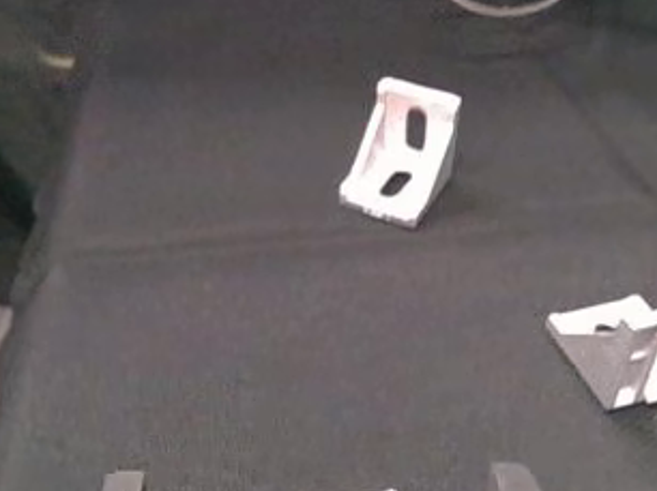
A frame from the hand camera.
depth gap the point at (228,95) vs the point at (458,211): 63 mm
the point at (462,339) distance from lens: 303 mm
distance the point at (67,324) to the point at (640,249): 221 mm
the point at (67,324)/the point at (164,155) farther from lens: the point at (164,155)
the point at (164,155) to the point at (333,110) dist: 87 mm
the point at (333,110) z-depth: 410 mm
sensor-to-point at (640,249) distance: 341 mm
